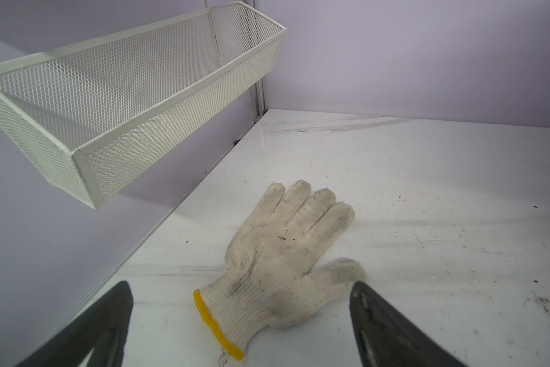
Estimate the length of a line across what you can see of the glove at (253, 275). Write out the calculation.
Real span ≈ 21.6 cm
Edges: (199, 311), (353, 209)
Apparent span = sqrt((353 - 199)^2 + (311 - 209)^2) = 185 px
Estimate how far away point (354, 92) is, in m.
0.482
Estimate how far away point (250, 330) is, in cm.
20.0
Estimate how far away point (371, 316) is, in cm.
8.0
